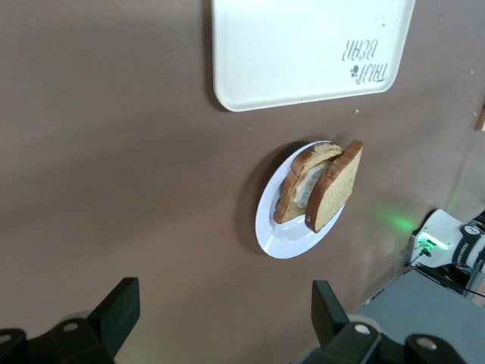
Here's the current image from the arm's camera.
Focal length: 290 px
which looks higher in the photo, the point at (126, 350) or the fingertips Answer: The fingertips are higher in the photo.
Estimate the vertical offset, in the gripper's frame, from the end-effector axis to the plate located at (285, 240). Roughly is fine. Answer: You'd move 7 cm down.
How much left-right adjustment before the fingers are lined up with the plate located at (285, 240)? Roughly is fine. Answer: Something like 8 cm right.
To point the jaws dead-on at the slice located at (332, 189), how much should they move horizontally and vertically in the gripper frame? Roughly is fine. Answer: The gripper should go 14 cm right and 3 cm up.
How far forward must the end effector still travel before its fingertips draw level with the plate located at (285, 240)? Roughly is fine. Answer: About 36 cm.
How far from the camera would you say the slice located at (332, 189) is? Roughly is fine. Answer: 43 cm from the camera.
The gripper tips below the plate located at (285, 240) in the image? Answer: Yes.
